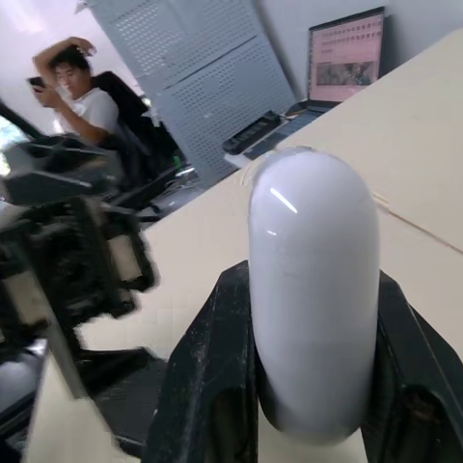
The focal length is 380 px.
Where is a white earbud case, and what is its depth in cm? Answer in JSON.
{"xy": [314, 288], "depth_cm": 5.8}
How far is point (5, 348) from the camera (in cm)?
13.9
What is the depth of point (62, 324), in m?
0.15
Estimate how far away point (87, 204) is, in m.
0.14
